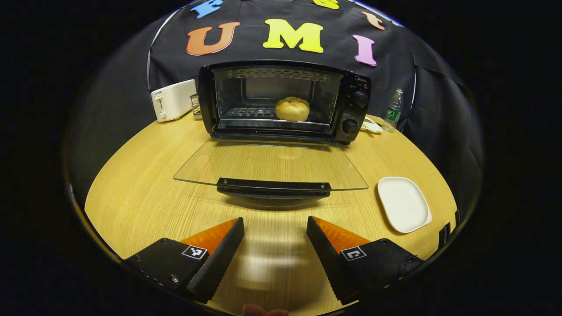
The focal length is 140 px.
1. narrower than 30 mm, the round bread bun? True or false?
False
2. the bottle near column 393, row 122 or the round bread bun nearer to camera
The round bread bun
